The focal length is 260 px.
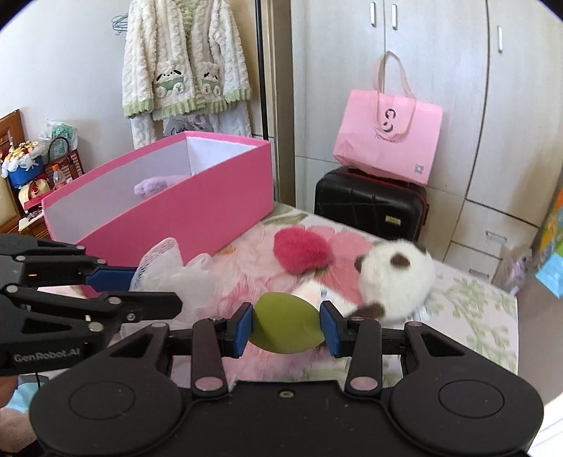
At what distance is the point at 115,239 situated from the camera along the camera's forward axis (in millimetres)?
201

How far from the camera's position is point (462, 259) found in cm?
88.6

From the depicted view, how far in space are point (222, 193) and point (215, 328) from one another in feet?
0.740

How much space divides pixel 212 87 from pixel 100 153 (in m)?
0.814

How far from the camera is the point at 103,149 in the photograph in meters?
1.175

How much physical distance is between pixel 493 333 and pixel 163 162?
548 mm

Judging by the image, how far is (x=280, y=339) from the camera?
0.139 meters

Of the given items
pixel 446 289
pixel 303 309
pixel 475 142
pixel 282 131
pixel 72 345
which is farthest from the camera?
pixel 282 131

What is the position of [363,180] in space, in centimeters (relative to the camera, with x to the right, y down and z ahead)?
(24.9, -21.6, 78.4)

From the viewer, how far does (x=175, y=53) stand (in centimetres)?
73.0

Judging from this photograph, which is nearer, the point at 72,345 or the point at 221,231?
the point at 72,345

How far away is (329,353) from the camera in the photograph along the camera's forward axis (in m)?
0.215

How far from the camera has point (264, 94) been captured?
73.0 centimetres

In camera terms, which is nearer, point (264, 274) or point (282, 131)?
point (264, 274)

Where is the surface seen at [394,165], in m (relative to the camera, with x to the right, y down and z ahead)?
(0.326, -0.249, 0.704)

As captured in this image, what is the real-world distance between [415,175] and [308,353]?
656 mm

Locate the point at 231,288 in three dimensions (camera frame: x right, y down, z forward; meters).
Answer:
(-0.059, 0.042, 0.280)

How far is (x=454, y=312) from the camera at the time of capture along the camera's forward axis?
0.783ft

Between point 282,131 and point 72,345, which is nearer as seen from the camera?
point 72,345

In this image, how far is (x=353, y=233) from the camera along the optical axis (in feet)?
1.156

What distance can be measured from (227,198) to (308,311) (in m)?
0.207

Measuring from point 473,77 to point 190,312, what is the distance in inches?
36.88

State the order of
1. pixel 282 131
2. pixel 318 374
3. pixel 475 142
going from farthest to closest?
pixel 282 131 > pixel 475 142 > pixel 318 374
